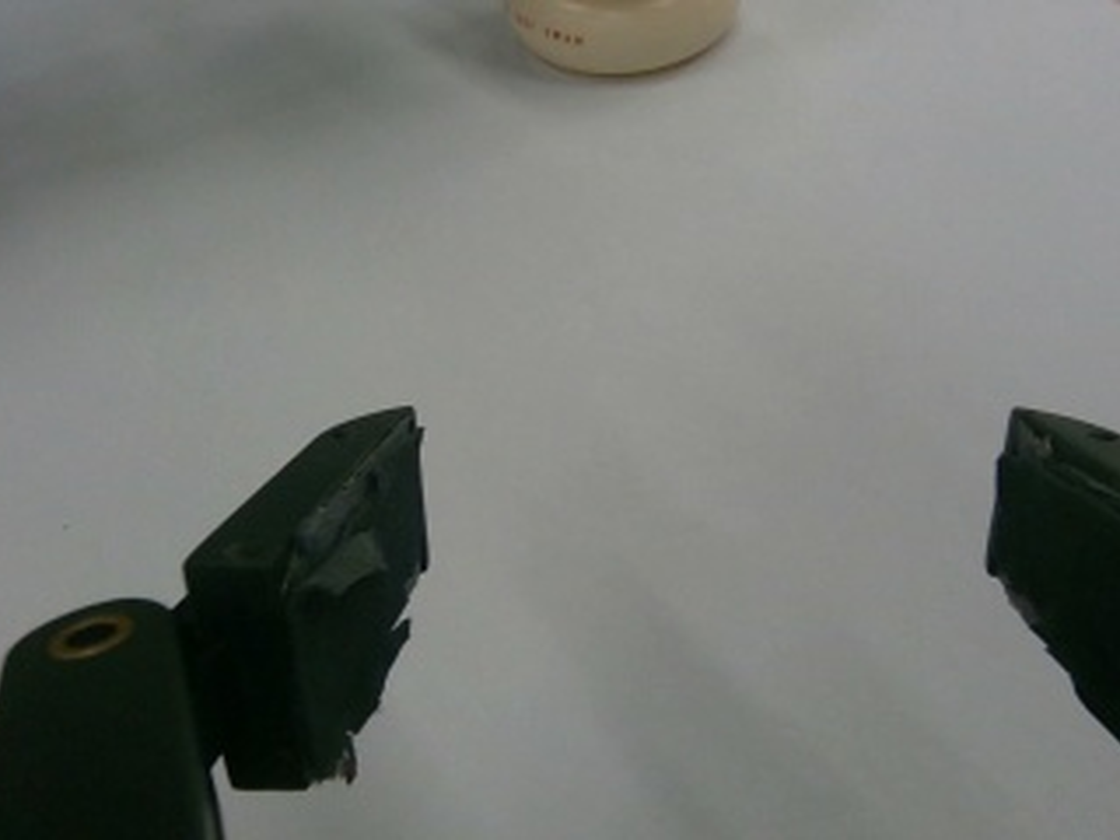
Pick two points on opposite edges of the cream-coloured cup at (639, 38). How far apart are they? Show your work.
True span ≈ 8.7 cm
Edge pixels: (519, 38), (726, 38)
Apparent span = 726 − 519 = 207 px
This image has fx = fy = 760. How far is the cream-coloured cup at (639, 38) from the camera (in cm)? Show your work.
Depth = focal length × true span ÷ apparent span = 760 × 8.7 ÷ 207 = 31.9 cm
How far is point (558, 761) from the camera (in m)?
0.161
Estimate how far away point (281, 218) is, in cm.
27.6
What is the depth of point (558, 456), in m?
0.207
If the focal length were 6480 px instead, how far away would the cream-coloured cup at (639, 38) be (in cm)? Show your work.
Depth = focal length × true span ÷ apparent span = 6480 × 8.7 ÷ 207 = 272.3 cm
